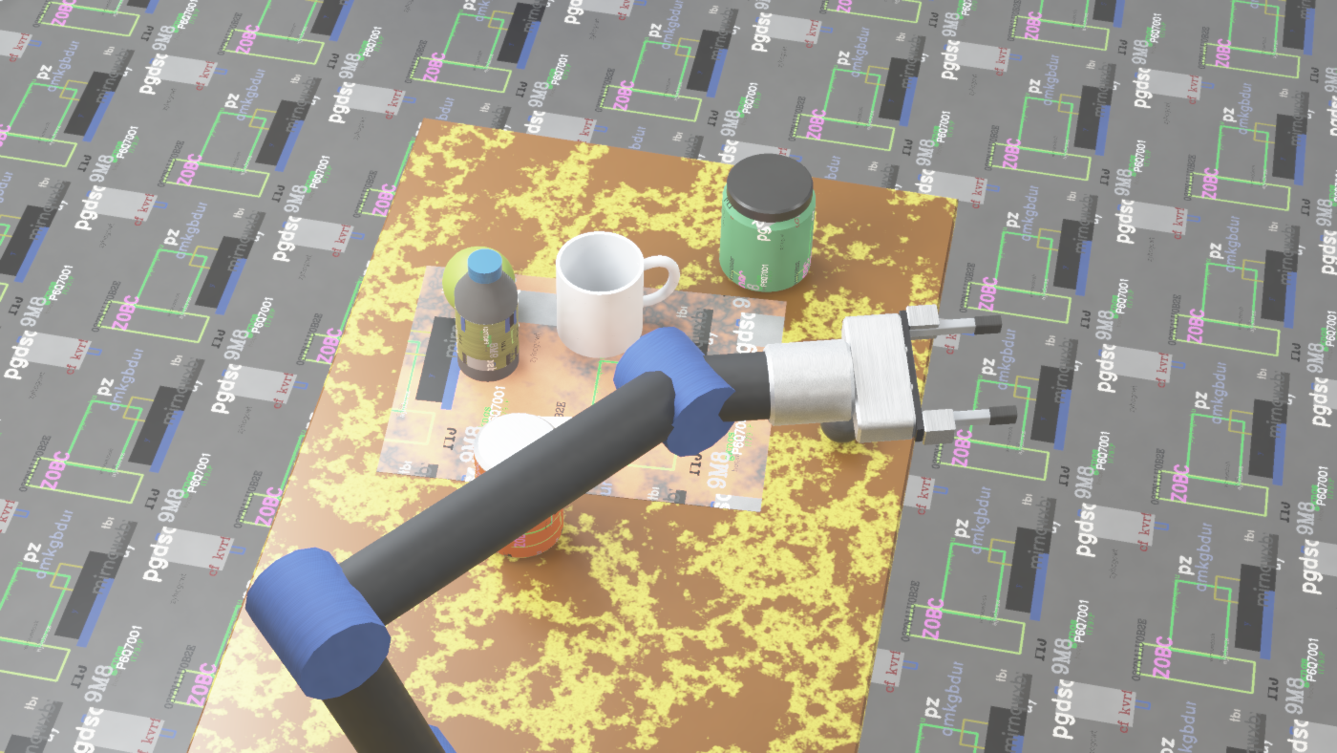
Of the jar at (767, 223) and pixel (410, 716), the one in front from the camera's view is pixel (410, 716).
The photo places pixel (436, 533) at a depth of 1.99 m.
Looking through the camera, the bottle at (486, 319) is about 2.50 m away.
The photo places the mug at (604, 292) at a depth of 2.53 m.
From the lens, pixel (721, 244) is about 2.64 m away.
